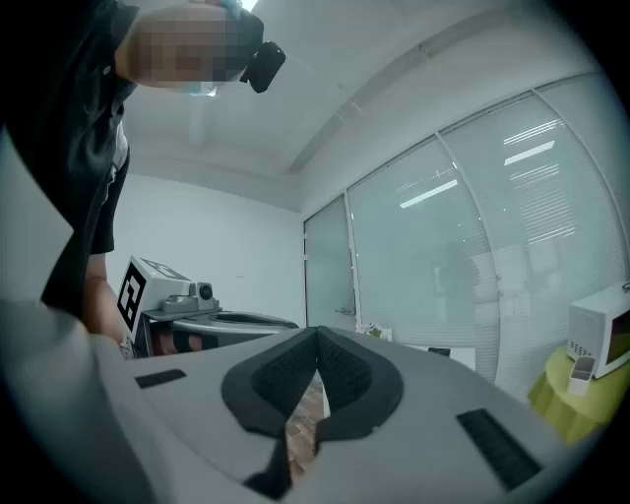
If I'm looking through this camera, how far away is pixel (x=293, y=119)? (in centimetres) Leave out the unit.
171.4
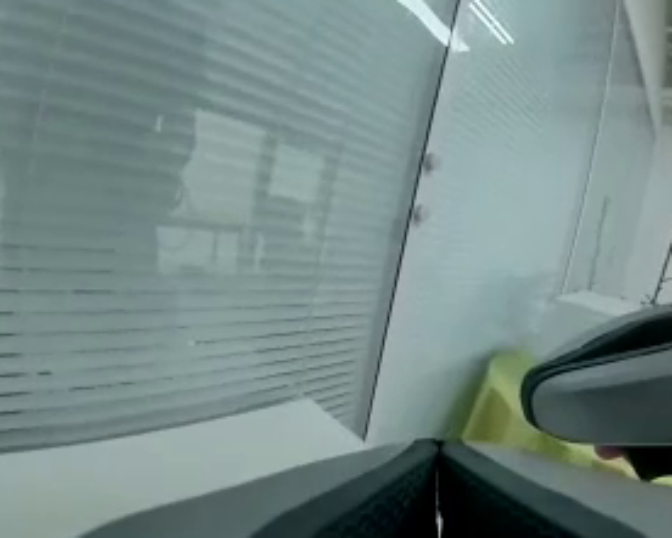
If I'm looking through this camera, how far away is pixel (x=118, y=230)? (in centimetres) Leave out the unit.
36.3
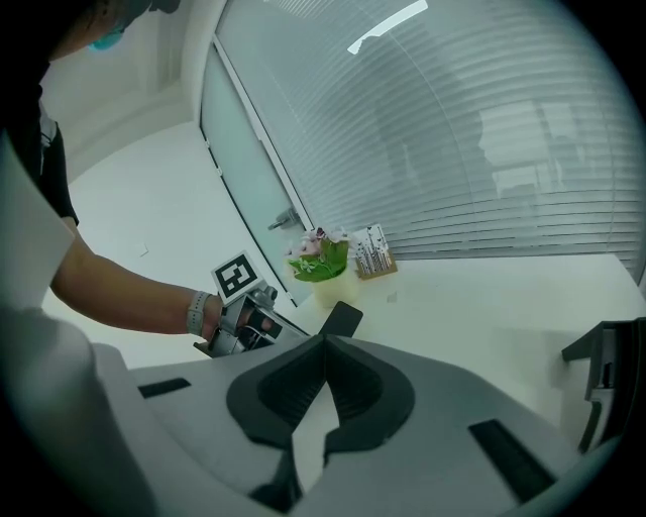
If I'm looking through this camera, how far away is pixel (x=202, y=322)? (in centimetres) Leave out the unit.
19.3
